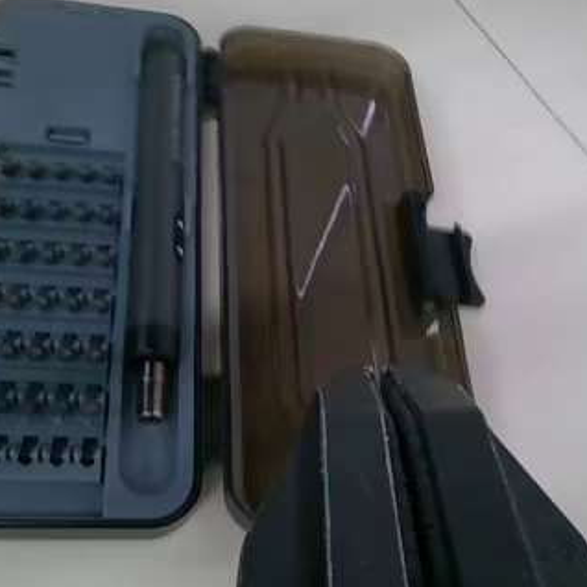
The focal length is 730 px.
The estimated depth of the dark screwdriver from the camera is 21 cm.
